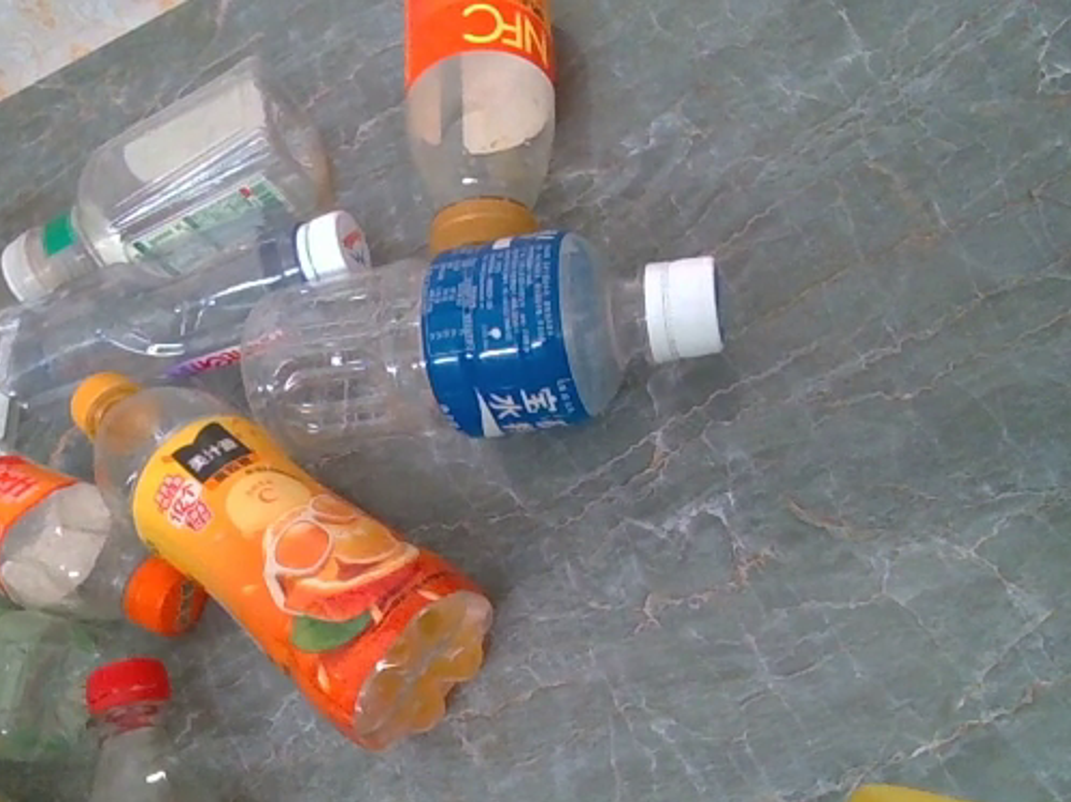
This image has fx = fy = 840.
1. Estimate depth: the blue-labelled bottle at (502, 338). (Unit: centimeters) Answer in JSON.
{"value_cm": 25.6}
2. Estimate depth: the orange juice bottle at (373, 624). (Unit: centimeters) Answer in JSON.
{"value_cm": 24.7}
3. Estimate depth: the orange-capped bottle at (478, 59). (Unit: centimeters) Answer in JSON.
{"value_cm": 30.2}
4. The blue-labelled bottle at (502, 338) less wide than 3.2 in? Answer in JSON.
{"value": true}
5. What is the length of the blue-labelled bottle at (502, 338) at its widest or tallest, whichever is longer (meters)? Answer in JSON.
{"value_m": 0.159}
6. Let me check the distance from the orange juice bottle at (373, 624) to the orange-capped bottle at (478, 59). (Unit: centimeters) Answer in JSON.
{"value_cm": 20.7}
